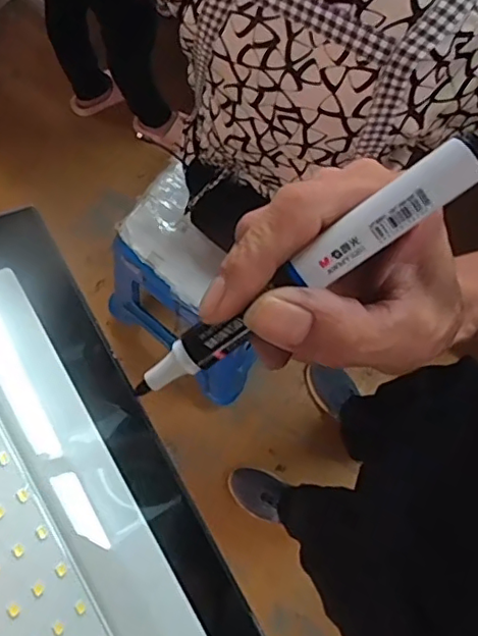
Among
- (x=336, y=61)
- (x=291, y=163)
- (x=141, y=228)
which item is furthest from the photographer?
(x=141, y=228)

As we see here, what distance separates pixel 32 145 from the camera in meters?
1.74

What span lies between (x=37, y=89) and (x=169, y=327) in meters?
0.97

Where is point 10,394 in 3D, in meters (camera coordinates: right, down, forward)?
(-0.075, 0.024, 0.187)

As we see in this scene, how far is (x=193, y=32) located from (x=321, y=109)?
0.18 meters

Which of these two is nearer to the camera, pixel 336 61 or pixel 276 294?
pixel 276 294

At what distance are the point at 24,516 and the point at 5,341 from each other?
0.178ft

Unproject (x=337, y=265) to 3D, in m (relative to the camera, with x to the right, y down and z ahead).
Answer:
(0.030, -0.017, 0.181)

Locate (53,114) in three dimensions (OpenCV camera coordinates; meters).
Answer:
(-0.583, -0.641, 1.708)

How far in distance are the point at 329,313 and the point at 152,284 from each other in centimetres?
89.1

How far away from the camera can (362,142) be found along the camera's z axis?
646 millimetres

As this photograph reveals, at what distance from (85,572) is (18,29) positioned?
6.097 ft

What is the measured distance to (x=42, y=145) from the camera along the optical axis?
68.37 inches

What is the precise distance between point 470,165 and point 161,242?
2.834 feet

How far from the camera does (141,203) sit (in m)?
1.03

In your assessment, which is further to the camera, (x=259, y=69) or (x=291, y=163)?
(x=291, y=163)

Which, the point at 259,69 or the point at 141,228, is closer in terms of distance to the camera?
the point at 259,69

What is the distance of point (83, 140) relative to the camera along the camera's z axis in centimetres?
170.7

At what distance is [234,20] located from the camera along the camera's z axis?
587mm

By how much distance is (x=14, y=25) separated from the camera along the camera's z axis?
5.386 ft

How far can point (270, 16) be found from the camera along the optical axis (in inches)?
22.32

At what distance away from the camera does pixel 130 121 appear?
1.62 meters

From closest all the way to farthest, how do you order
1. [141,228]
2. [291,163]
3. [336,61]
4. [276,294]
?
[276,294] → [336,61] → [291,163] → [141,228]
